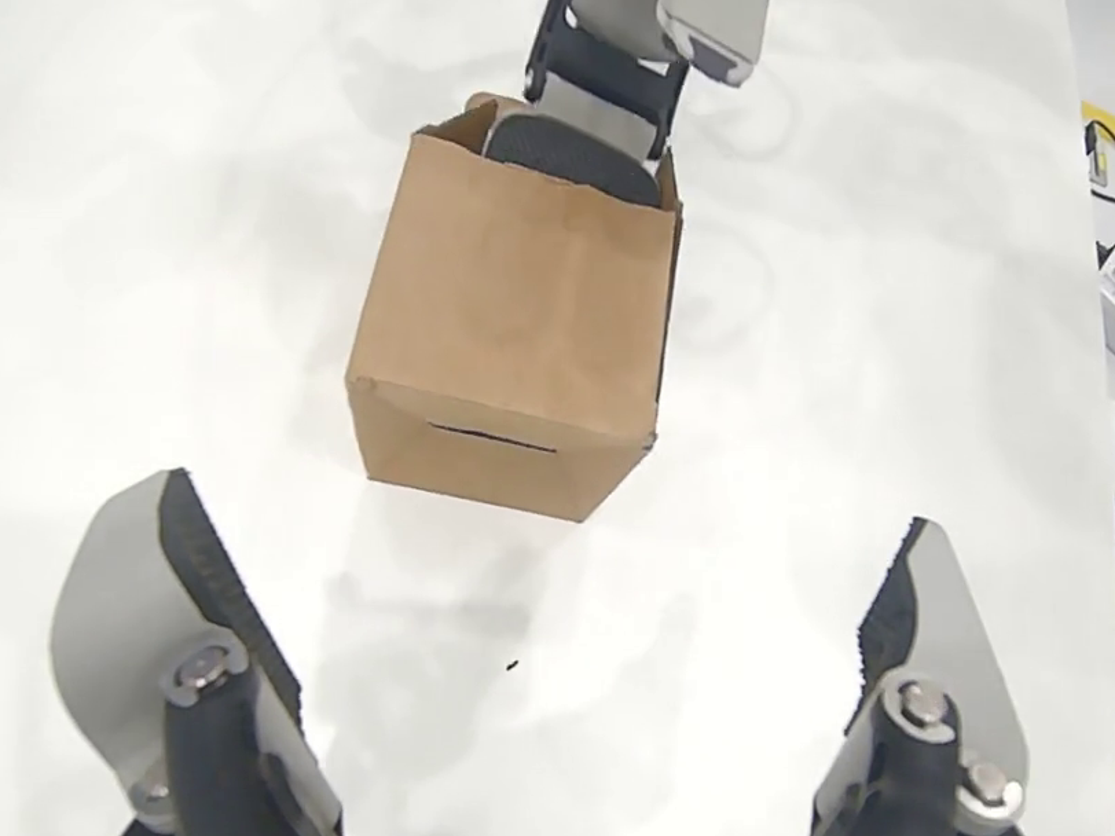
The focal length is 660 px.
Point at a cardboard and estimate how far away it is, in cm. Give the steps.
Position in the image: (505, 362)
Edges: (373, 275), (664, 335)
Apparent size = sqrt((664 - 373)^2 + (335 - 275)^2) = 297 px
Real size ≈ 7.9 cm
Depth = focal length * real size / apparent size = 660 * 7.9 / 297 = 17.6 cm
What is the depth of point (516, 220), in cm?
18.2
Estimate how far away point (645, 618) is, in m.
0.243
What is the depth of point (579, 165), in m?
0.196
